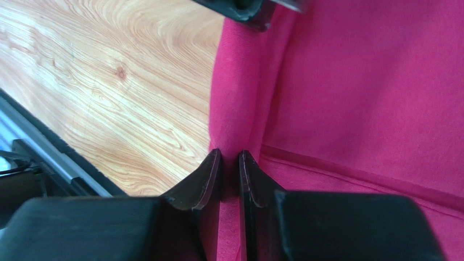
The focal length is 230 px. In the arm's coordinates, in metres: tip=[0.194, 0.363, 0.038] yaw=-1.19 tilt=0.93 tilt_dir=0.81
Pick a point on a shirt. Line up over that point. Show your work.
Shirt: pixel (370, 81)
Where the gripper would land: (243, 151)
Error right in the picture ~ 0.078 m
Error up in the picture ~ 0.043 m
Picture right, in the arm's axes = (cos(yaw), sin(yaw)) = (cos(-1.19), sin(-1.19)) = (0.372, -0.928)
Picture up, in the arm's axes = (-sin(yaw), cos(yaw)) = (0.928, 0.372)
Move = error right * picture right + error up * picture up = 0.078 * (0.372, -0.928) + 0.043 * (0.928, 0.372) = (0.069, -0.056) m
New position = tip + move = (0.194, 0.363) + (0.069, -0.056) = (0.263, 0.307) m
Length of the move = sqrt(0.069**2 + (-0.056)**2) = 0.089 m
Lined up before moving (within 0.02 m)? 0.089 >= 0.02, so no
